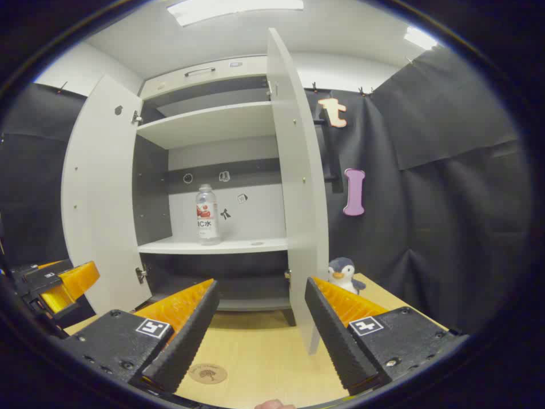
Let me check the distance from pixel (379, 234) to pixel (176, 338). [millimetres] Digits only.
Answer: 1155
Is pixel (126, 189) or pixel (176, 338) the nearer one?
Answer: pixel (176, 338)
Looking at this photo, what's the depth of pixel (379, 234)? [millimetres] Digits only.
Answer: 968
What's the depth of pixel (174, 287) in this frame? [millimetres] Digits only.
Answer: 567
